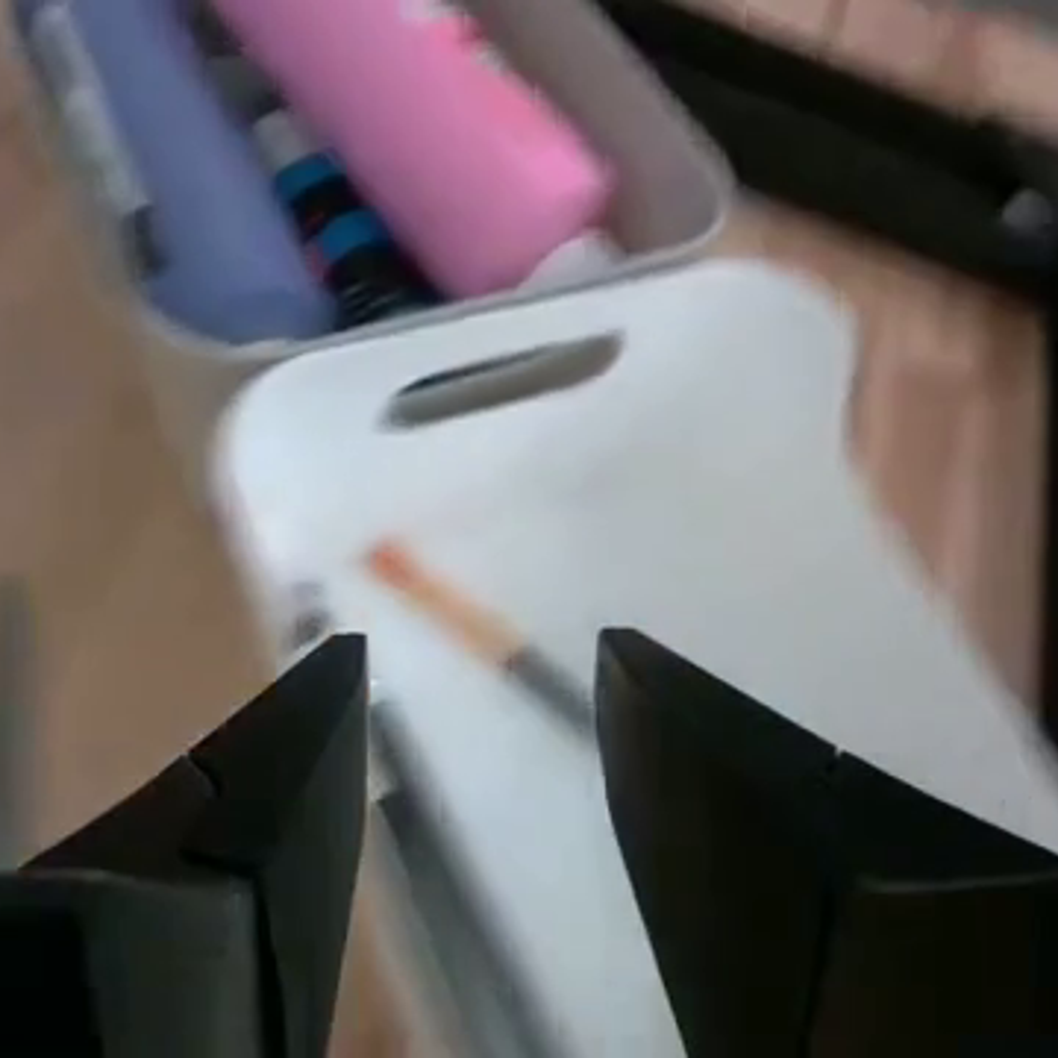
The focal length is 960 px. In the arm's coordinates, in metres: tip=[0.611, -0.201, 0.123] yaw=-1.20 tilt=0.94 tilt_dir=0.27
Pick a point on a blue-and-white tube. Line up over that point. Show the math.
Blue-and-white tube: pixel (183, 174)
Spot straight below the gripper: (385, 902)
Error right in the image: about -0.061 m
Error up in the image: about 0.158 m
Image right, in the arm's axes = (cos(yaw), sin(yaw)) = (cos(-1.20), sin(-1.20)) = (0.362, -0.932)
Image up, in the arm's axes = (-sin(yaw), cos(yaw)) = (0.932, 0.362)
Move = error right * image right + error up * image up = -0.061 * (0.362, -0.932) + 0.158 * (0.932, 0.362) = (0.125, 0.114) m
New position = tip + move = (0.611, -0.201) + (0.125, 0.114) = (0.736, -0.087) m
Length of the move = sqrt(0.125^2 + 0.114^2) = 0.169 m
Lined up before moving (within 0.02 m)? 0.169 >= 0.02, so no
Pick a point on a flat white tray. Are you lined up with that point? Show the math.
Flat white tray: pixel (653, 559)
Spot straight below the gripper: (385, 902)
Error right in the image: about 0.069 m
Error up in the image: about 0.088 m
Image right, in the arm's axes = (cos(yaw), sin(yaw)) = (cos(-1.20), sin(-1.20)) = (0.362, -0.932)
Image up, in the arm's axes = (-sin(yaw), cos(yaw)) = (0.932, 0.362)
Move = error right * image right + error up * image up = 0.069 * (0.362, -0.932) + 0.088 * (0.932, 0.362) = (0.107, -0.032) m
New position = tip + move = (0.611, -0.201) + (0.107, -0.032) = (0.718, -0.233) m
Length of the move = sqrt(0.107^2 + (-0.032)^2) = 0.112 m
Lined up (within 0.02 m)? 0.112 >= 0.02, so no
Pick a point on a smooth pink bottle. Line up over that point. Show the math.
Smooth pink bottle: pixel (407, 133)
Spot straight below the gripper: (385, 902)
Error right in the image: about -0.007 m, after correcting for the viewing angle (in raw pixels, the point is right of the landing spot)
Error up in the image: about 0.170 m
Image right, in the arm's axes = (cos(yaw), sin(yaw)) = (cos(-1.20), sin(-1.20)) = (0.362, -0.932)
Image up, in the arm's axes = (-sin(yaw), cos(yaw)) = (0.932, 0.362)
Move = error right * image right + error up * image up = -0.007 * (0.362, -0.932) + 0.170 * (0.932, 0.362) = (0.156, 0.068) m
New position = tip + move = (0.611, -0.201) + (0.156, 0.068) = (0.767, -0.133) m
Length of the move = sqrt(0.156^2 + 0.068^2) = 0.170 m
Lined up before moving (within 0.02 m)? 0.170 >= 0.02, so no
